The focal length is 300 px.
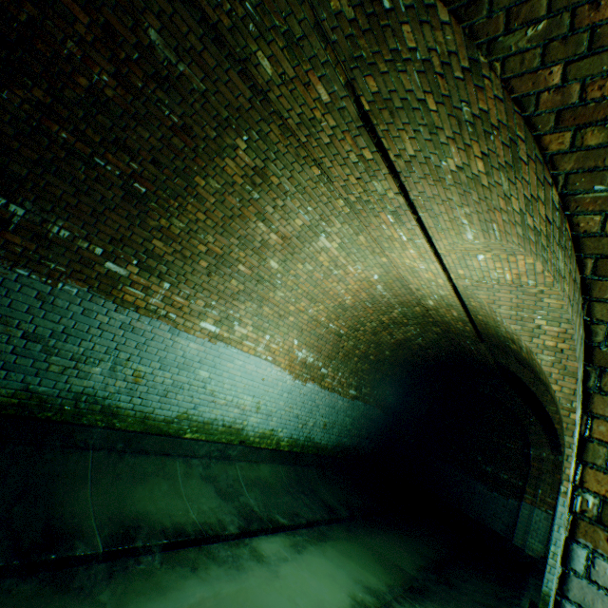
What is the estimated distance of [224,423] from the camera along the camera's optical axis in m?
5.57

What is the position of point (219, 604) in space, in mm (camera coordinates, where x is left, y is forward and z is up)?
(854, 3088, -3054)

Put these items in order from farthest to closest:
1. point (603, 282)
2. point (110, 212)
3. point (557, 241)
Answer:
point (110, 212)
point (557, 241)
point (603, 282)

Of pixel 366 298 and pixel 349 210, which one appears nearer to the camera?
pixel 349 210

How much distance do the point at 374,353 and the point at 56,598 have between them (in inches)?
286

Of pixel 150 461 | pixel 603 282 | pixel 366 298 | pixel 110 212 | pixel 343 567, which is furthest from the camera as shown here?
pixel 366 298

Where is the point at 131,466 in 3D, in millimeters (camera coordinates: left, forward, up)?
(2340, 4125, -2211)

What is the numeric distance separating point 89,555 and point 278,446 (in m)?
4.19

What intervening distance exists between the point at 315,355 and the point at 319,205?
370cm

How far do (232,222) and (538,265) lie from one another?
4.15 m

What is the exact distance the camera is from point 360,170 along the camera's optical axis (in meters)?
3.43

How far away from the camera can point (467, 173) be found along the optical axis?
8.43ft

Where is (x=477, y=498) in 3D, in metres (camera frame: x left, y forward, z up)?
(-5.23, 9.16, -5.86)

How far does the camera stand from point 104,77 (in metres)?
2.98

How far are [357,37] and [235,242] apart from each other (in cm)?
304

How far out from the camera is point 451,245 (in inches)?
163

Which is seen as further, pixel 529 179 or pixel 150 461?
pixel 150 461

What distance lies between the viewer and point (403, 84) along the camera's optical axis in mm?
2305

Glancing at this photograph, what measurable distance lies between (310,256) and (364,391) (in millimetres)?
5247

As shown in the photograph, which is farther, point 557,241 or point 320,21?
point 320,21

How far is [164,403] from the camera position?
470cm

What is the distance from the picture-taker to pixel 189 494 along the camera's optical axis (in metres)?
4.41

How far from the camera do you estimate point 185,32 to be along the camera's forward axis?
272 centimetres
